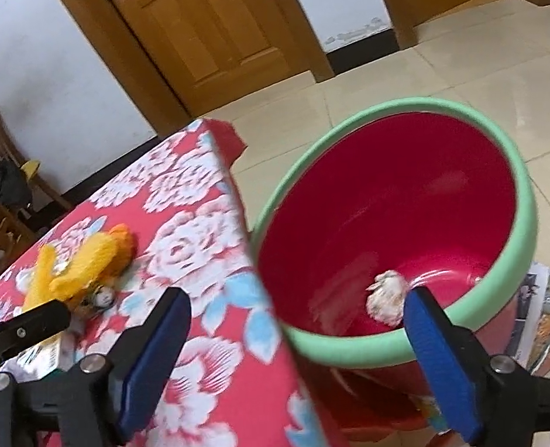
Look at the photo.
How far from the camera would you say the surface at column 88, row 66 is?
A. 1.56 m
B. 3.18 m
A. 1.56 m
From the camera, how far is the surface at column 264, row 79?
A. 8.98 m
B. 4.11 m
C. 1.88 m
C. 1.88 m
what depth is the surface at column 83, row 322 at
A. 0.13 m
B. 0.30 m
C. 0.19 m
B. 0.30 m
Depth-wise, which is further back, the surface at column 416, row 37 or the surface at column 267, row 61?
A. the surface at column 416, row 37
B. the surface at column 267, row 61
B. the surface at column 267, row 61
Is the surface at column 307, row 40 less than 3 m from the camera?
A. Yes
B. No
A. Yes
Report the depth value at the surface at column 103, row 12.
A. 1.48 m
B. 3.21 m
A. 1.48 m
